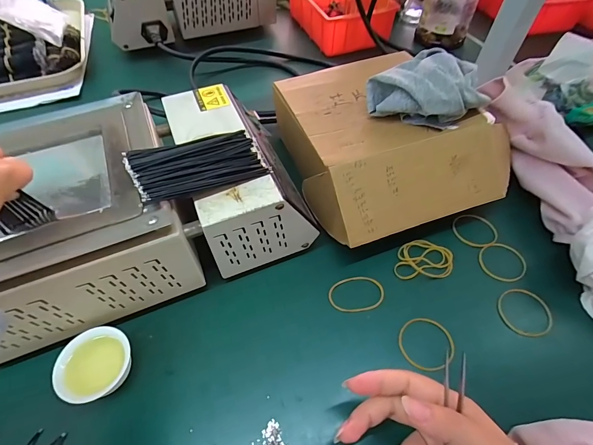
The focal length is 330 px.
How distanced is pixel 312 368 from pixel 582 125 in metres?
0.451

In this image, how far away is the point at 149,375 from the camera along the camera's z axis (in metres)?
0.276

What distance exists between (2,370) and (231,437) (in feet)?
0.650

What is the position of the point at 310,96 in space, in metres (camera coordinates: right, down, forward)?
(0.015, -0.137, 0.360)

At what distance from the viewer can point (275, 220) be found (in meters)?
0.280

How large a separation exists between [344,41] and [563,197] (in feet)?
1.305

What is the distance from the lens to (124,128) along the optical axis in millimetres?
304

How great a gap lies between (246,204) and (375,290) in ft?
0.491

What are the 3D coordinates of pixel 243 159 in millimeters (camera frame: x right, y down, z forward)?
(-45, -53, 279)

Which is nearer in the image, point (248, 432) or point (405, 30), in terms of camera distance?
point (248, 432)

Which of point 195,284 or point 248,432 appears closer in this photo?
point 248,432

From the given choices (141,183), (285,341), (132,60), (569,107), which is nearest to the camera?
(141,183)

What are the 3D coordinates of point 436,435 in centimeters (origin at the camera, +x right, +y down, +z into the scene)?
(7.3, 11.1, 17.3)

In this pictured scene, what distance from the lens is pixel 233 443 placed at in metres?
0.247

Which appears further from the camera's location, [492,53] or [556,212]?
[492,53]

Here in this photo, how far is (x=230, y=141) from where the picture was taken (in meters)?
0.278

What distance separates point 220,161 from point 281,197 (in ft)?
0.190

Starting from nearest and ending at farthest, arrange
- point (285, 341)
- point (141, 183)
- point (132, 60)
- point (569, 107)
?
point (141, 183)
point (285, 341)
point (569, 107)
point (132, 60)

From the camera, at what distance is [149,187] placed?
0.798 feet

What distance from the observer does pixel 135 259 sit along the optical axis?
248 mm

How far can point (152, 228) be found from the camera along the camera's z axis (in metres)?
0.240

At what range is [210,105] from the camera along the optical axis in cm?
33.7

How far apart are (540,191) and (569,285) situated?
98mm
